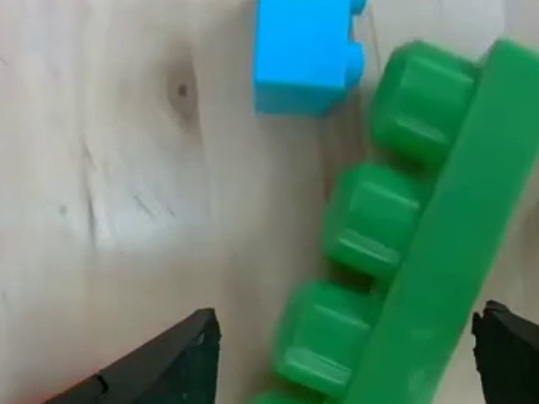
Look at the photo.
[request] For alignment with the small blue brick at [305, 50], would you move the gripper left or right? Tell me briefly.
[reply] I'm going with left.
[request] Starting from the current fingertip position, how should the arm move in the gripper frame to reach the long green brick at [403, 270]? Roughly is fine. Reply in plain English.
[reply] 10 millimeters to the right, 14 millimeters up and 3 millimeters forward, gripper frame.
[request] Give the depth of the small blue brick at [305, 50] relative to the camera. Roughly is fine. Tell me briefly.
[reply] 101 millimeters, roughly.
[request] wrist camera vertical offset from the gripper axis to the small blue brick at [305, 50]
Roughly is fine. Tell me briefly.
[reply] Around 59 millimeters up, I think.
